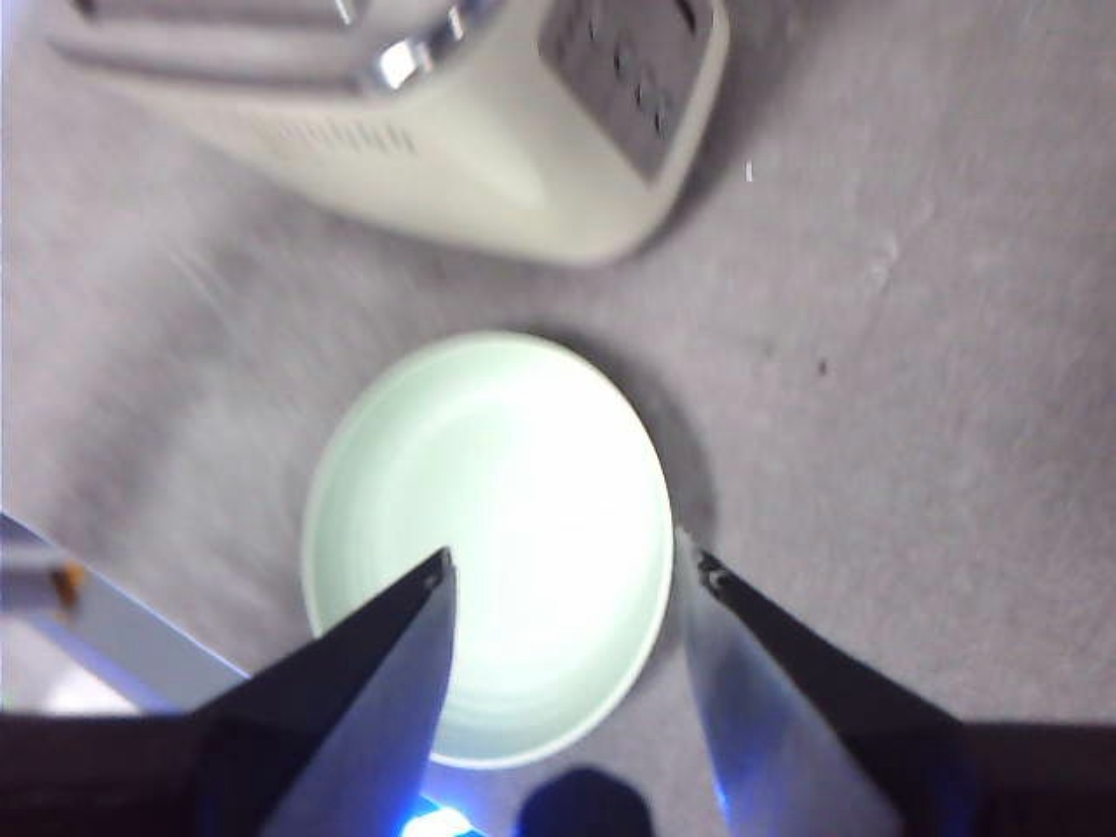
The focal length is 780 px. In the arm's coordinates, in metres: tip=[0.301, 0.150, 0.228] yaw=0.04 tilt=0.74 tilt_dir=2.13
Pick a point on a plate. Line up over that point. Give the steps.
Plate: pixel (489, 541)
Spot straight below the gripper: (785, 600)
Error right in the picture ≈ -0.144 m
Error up in the picture ≈ 0.029 m
Picture right, in the arm's axes = (cos(yaw), sin(yaw)) = (cos(0.04), sin(0.04)) = (0.999, 0.040)
Picture up, in the arm's axes = (-sin(yaw), cos(yaw)) = (-0.040, 0.999)
Move = error right · picture right + error up · picture up = -0.144 · (0.999, 0.040) + 0.029 · (-0.040, 0.999) = (-0.145, 0.023) m
New position = tip + move = (0.301, 0.150) + (-0.145, 0.023) = (0.156, 0.173) m
Distance to move = √((-0.145)² + 0.023²) = 0.147 m
Lined up to begin with (within 0.02 m)? 0.147 ≥ 0.02, so no
